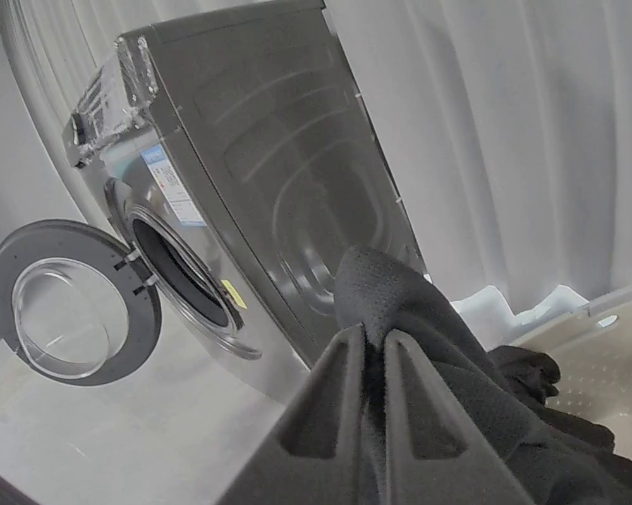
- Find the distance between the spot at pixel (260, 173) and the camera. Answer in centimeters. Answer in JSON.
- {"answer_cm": 43.3}
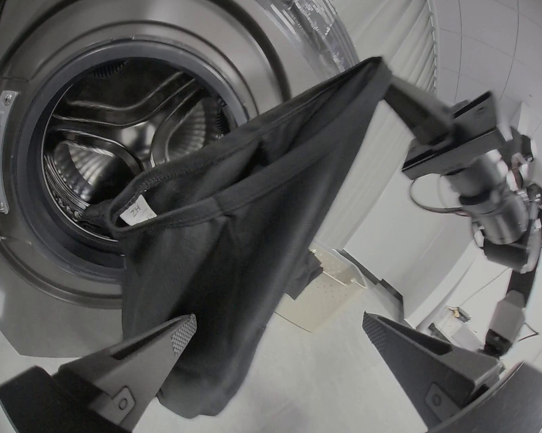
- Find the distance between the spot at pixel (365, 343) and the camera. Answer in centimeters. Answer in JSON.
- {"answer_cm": 85.9}
